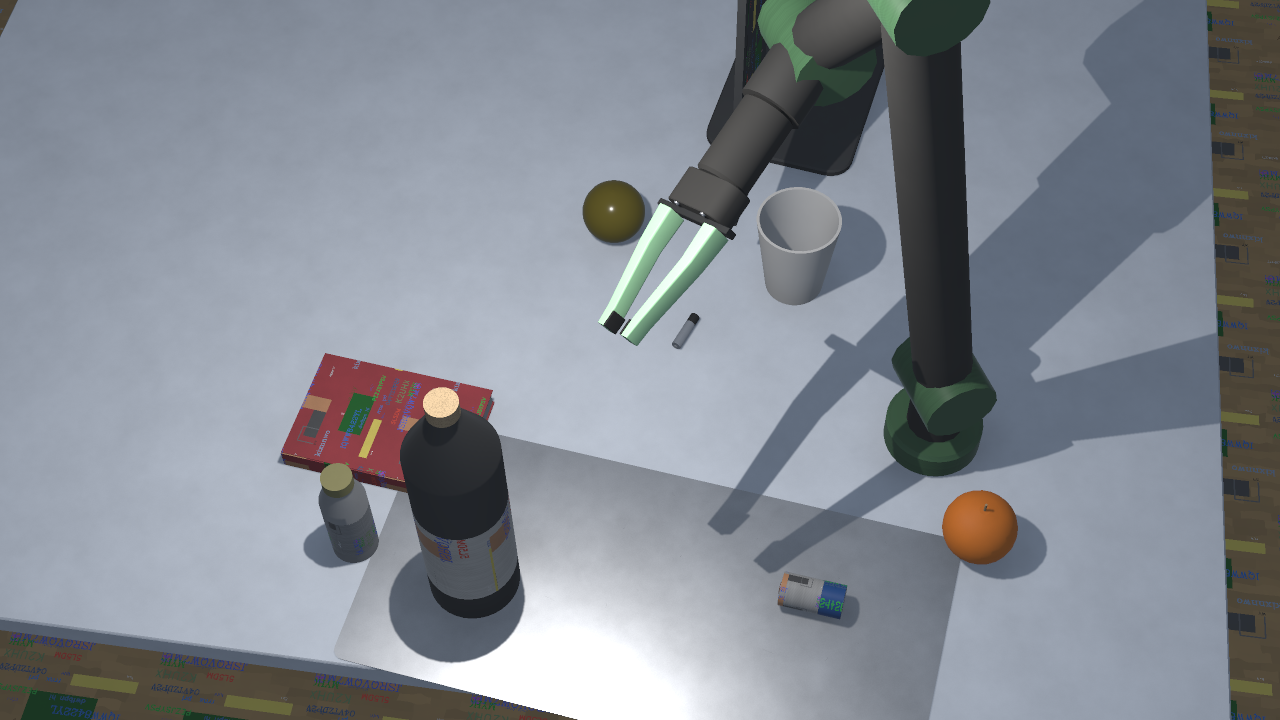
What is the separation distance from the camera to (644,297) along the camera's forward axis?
1.95 metres

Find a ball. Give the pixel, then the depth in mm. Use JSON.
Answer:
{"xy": [613, 211], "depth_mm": 1938}

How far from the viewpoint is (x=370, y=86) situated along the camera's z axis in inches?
83.81

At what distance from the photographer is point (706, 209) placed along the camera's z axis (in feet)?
4.84

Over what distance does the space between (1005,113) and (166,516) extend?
1.03 m

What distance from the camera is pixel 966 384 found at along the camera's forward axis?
1.71 meters

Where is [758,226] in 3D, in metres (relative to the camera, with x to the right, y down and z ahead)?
(0.122, -0.137, 1.864)

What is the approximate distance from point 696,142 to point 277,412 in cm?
56.9

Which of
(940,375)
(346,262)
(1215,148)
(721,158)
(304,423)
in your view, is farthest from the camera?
(1215,148)

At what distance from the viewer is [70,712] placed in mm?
2374

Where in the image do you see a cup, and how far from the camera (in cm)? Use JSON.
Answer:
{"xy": [797, 231], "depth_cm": 193.7}

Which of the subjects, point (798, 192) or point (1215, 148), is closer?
point (798, 192)

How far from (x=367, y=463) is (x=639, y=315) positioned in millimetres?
452

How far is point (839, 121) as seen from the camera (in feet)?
6.80

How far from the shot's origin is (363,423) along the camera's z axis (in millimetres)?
1835

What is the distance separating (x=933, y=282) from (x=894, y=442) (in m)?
0.29

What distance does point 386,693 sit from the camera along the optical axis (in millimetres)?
2382

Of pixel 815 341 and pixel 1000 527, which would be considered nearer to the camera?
pixel 1000 527

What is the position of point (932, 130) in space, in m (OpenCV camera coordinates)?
(0.223, -0.175, 1.380)
